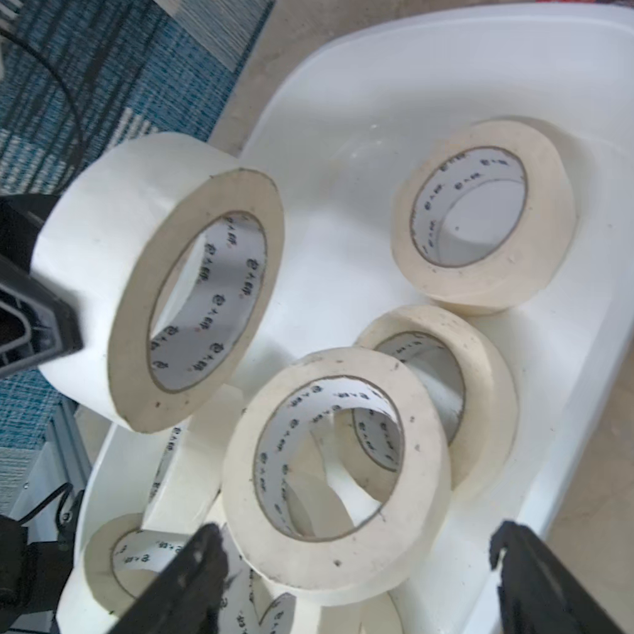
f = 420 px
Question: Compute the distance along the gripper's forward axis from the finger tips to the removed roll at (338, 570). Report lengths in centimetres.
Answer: The removed roll at (338, 570) is 5.5 cm ahead.

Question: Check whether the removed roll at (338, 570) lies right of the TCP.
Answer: no

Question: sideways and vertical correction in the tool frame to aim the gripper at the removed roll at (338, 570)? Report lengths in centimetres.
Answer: The gripper should go 1.1 cm to the left and 8.8 cm down.

